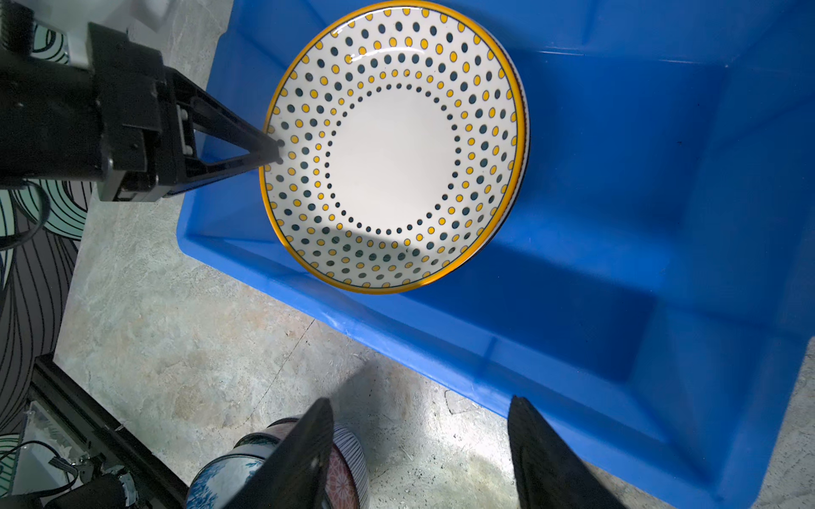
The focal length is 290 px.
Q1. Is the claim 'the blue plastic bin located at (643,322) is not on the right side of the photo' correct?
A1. no

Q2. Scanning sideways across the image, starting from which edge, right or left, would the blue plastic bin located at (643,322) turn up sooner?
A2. right

